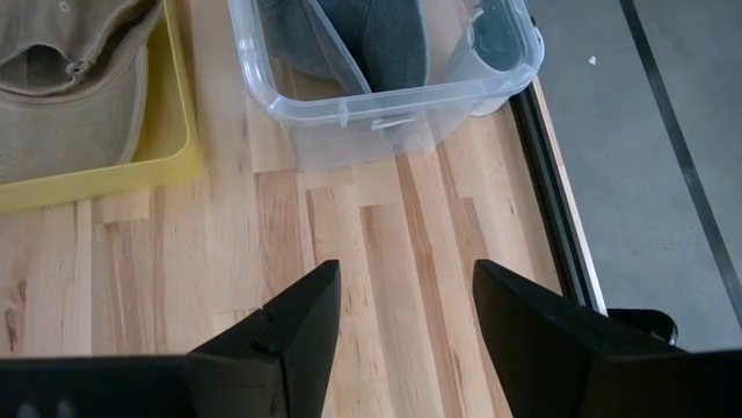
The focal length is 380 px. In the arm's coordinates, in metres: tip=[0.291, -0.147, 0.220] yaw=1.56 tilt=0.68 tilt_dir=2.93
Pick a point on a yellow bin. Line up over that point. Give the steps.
Yellow bin: at (117, 187)
Going straight down, the gripper lands at: (346, 310)
Offset right in the image ≈ -0.193 m
Offset up in the image ≈ 0.094 m
Image right, in the arm's axes = (cos(yaw), sin(yaw)) = (cos(1.56), sin(1.56)) = (0.011, 1.000)
Image up, in the arm's axes = (-sin(yaw), cos(yaw)) = (-1.000, 0.011)
Move = offset right × image right + offset up × image up = -0.193 × (0.011, 1.000) + 0.094 × (-1.000, 0.011) = (-0.096, -0.192) m
Goal = tip + move = (0.291, -0.147) + (-0.096, -0.192) = (0.195, -0.339) m
Length of the move = √((-0.096)² + (-0.192)²) = 0.215 m
Already lined up (within 0.02 m)? 0.215 ≥ 0.02, so no
